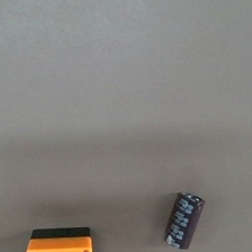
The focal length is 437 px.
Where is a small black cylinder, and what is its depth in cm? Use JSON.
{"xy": [184, 218], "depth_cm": 50.7}
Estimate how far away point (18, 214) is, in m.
0.527
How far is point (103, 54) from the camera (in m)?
0.494
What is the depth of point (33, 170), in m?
0.518
